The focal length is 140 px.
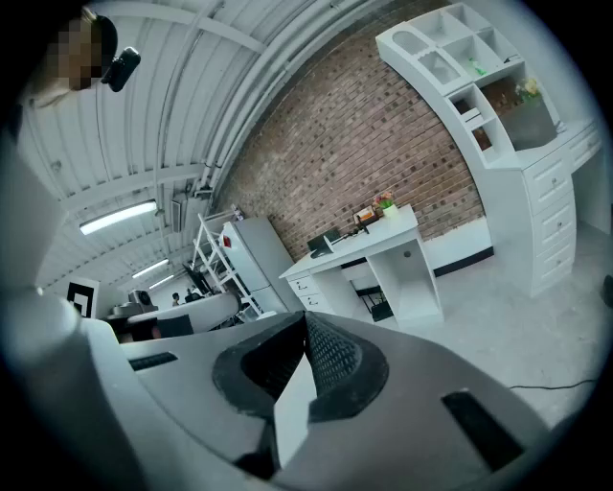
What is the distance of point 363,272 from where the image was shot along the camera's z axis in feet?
4.452

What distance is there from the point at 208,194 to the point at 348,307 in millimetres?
2788

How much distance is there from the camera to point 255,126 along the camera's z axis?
1481 mm

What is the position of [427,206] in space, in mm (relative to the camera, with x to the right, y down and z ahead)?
(977, -298, 959)

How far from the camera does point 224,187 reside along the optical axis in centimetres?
224.4

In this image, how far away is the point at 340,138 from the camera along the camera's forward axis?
3.644ft

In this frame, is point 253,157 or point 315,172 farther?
point 253,157

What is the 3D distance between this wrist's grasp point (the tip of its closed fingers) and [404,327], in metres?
1.073

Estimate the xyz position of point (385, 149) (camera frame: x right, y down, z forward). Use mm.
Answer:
(633, -763, 968)

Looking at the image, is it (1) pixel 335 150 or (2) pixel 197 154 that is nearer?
(1) pixel 335 150

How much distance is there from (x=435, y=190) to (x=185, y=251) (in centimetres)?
581.5

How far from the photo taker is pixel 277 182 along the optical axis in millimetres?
1642

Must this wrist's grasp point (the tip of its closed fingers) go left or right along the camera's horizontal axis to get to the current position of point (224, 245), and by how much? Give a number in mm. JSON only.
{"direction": "left", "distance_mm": 985}

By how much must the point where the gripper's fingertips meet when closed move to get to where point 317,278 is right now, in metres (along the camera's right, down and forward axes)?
(0.093, 0.241, 1.080)

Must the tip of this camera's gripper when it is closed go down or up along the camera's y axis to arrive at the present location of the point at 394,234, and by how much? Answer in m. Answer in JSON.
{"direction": "up", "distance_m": 0.097}

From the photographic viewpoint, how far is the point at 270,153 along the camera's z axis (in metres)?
1.533

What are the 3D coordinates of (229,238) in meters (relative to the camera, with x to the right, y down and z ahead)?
(-0.893, -0.059, 1.546)

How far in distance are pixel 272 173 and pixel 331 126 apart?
0.860 meters

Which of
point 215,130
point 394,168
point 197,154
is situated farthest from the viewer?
point 197,154

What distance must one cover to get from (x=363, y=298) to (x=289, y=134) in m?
1.937

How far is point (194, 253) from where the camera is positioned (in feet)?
8.484

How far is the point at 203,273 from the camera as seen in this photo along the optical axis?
277.3 centimetres

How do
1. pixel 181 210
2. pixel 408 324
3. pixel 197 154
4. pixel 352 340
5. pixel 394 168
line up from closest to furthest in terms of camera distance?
pixel 352 340
pixel 408 324
pixel 394 168
pixel 197 154
pixel 181 210

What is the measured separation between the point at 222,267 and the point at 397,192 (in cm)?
289.7

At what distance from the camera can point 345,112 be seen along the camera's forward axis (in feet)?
3.238

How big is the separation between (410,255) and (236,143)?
229.1 centimetres

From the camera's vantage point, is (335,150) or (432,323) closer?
(432,323)
